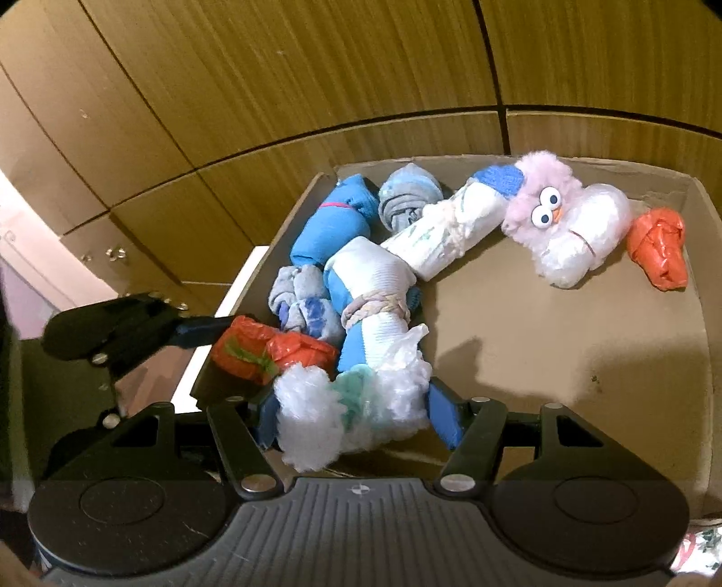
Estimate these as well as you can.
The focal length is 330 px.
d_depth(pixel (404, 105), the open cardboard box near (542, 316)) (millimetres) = 38
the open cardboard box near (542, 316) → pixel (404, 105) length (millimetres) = 167
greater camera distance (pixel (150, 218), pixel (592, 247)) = pixel (150, 218)
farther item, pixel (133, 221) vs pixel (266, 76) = pixel (133, 221)
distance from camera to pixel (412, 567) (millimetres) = 37
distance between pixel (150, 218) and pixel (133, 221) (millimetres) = 60
